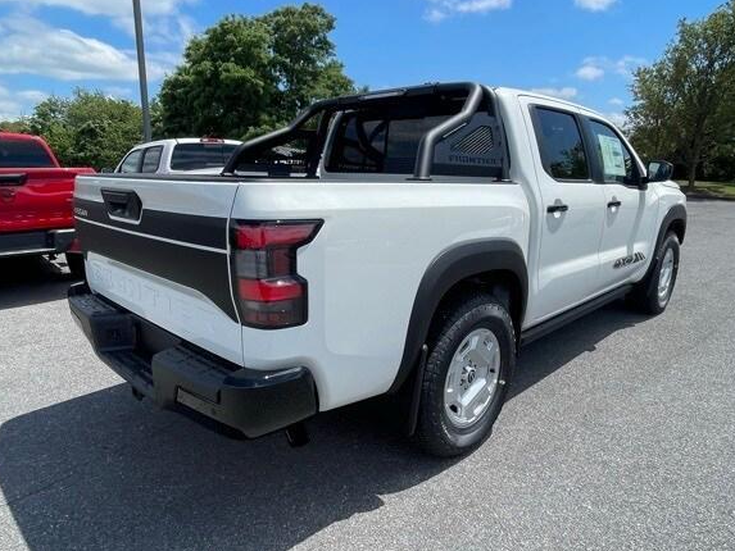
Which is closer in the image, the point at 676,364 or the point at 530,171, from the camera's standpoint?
the point at 530,171

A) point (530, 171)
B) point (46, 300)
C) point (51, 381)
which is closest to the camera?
point (530, 171)

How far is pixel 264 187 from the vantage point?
5.87 feet

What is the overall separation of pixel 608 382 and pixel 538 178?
5.50ft

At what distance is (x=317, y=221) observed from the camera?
1865 millimetres

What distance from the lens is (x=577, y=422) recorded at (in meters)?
3.15

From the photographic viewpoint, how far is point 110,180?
2550 mm

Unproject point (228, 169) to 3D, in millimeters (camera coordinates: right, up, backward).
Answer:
(-1000, 765, -3790)

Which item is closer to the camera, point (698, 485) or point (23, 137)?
point (698, 485)

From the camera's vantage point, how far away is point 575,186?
337 cm

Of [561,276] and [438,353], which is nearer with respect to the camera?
[438,353]

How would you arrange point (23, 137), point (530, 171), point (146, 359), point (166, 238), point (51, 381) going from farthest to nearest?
point (23, 137)
point (51, 381)
point (530, 171)
point (146, 359)
point (166, 238)

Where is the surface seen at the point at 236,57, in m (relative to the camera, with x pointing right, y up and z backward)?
(-6.59, 11.03, -26.48)

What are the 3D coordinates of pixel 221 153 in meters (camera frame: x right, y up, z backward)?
(-2.33, 1.96, -8.39)

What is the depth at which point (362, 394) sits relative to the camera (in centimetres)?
220

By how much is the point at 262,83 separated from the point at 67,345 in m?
24.3

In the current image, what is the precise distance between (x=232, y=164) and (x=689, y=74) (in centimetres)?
2804

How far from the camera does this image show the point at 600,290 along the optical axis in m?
4.04

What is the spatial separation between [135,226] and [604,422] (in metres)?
2.85

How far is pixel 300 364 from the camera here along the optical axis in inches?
76.6

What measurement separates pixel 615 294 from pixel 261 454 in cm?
316

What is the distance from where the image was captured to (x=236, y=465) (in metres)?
2.73

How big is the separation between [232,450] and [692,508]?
7.54 feet
